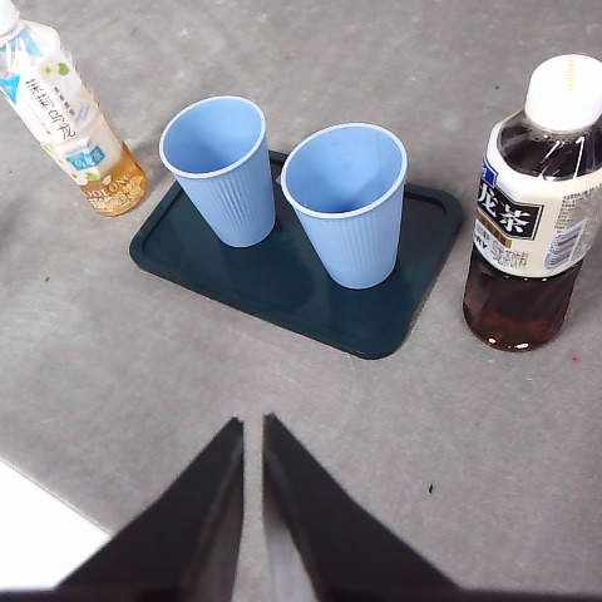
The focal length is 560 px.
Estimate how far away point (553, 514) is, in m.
0.34
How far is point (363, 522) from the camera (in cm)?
7.9
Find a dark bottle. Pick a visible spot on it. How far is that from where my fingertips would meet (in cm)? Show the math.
Where the fingertips would meet: pixel (255, 434), depth: about 12.3 cm
Dark bottle: pixel (539, 206), depth: about 26.8 cm
Forward = object depth - fingertip depth = 26.8 - 12.3 = 14.5 cm
Right of the fingertips: about 13.5 cm
Down from the fingertips: about -7.3 cm
Total distance = sqrt(forward^2 + right^2 + down^2) = sqrt(14.5^2 + 13.5^2 + (-7.3)^2) = 21.1 cm
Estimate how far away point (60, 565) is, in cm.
40.0
